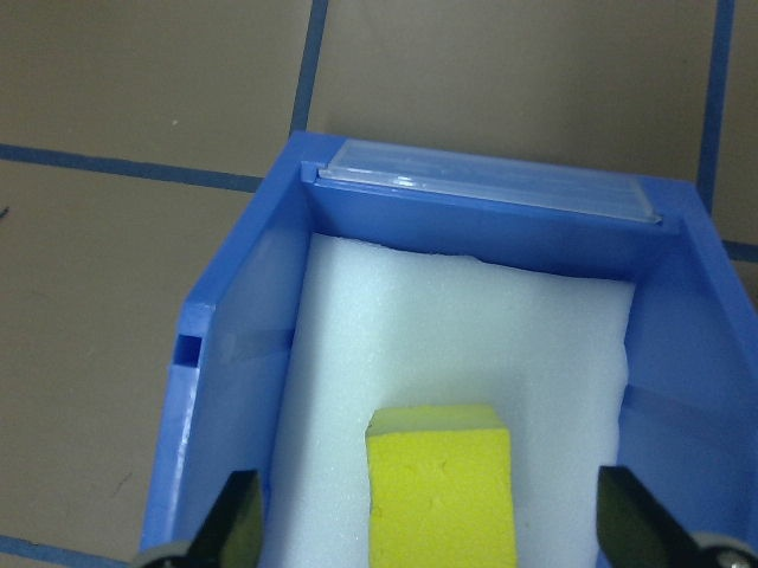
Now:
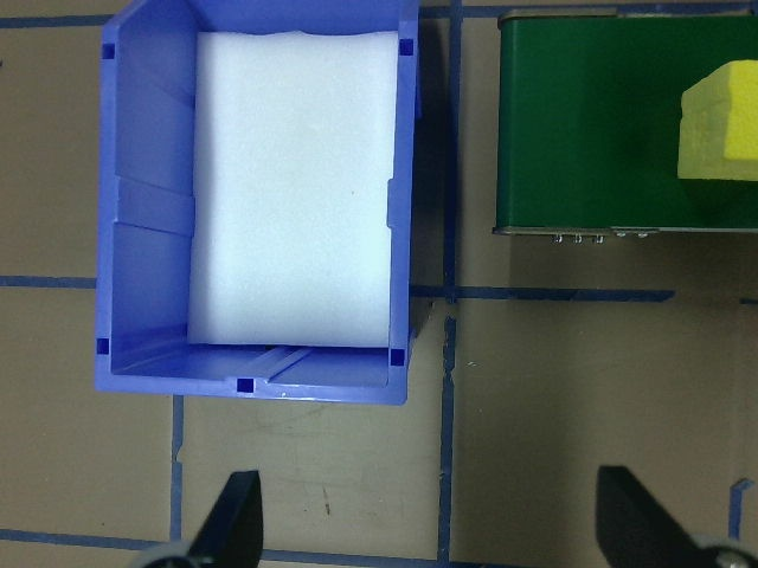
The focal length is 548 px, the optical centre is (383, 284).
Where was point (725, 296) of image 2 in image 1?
out of view
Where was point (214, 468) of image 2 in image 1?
out of view
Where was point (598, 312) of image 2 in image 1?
out of view
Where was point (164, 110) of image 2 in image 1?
[251, 385]
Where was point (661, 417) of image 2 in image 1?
out of view
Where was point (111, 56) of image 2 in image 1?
[194, 360]
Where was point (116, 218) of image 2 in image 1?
out of view
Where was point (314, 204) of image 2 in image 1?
hidden
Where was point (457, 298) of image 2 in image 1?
out of view
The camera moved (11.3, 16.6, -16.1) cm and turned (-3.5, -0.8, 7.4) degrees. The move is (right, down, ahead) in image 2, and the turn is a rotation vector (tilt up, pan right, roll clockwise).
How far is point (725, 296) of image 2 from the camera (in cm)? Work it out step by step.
Same point in image 1: out of view, so can't triangulate
Depth ≈ 44.3 cm
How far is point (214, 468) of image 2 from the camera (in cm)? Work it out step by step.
Same point in image 1: out of view, so can't triangulate
Depth ≈ 48.9 cm
